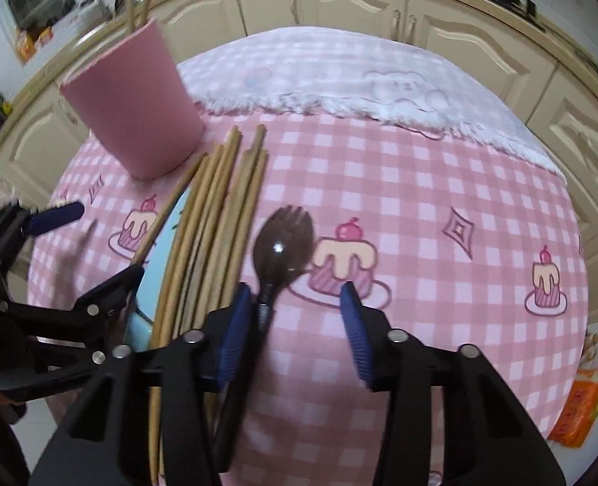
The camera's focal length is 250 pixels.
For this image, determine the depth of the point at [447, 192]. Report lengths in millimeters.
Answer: 143 millimeters
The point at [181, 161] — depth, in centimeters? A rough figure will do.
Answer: 17 centimeters
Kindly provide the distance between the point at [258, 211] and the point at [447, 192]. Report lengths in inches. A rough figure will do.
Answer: 5 inches
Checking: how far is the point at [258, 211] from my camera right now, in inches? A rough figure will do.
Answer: 6 inches
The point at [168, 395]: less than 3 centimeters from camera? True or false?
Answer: false
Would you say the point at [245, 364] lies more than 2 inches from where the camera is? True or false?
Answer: true
